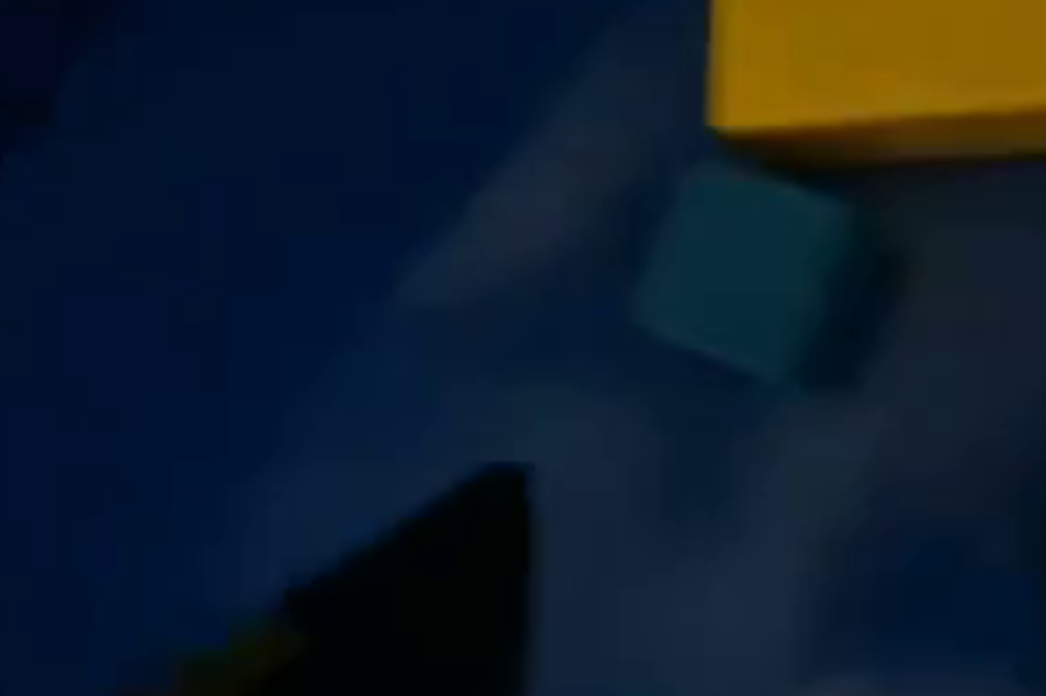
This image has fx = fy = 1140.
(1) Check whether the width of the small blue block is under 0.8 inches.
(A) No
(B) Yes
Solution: A
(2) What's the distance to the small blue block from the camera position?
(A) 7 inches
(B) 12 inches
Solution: A
